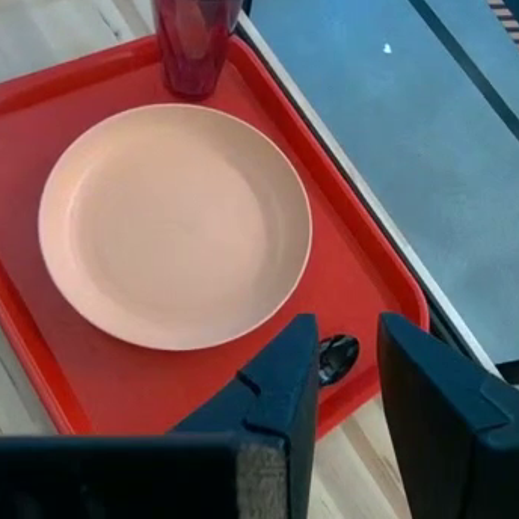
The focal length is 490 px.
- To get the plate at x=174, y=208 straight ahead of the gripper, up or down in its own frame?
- down
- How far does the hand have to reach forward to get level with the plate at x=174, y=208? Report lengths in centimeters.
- around 38.2 centimeters
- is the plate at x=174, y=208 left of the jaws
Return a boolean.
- true
